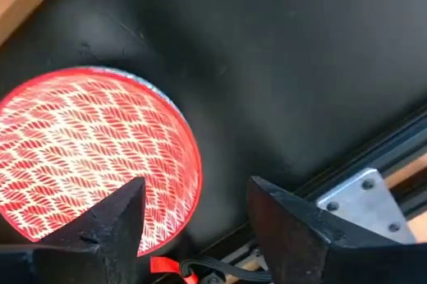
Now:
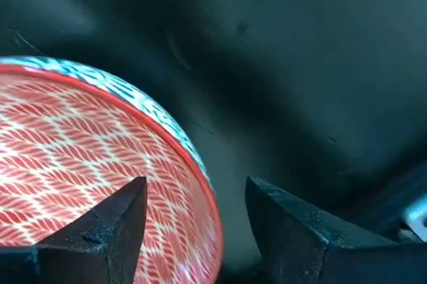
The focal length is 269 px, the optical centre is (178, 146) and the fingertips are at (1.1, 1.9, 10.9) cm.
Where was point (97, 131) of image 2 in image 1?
[125, 119]
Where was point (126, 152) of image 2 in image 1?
[142, 136]
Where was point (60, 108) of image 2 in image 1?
[105, 100]
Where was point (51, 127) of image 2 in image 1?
[95, 112]
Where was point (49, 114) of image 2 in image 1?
[97, 103]
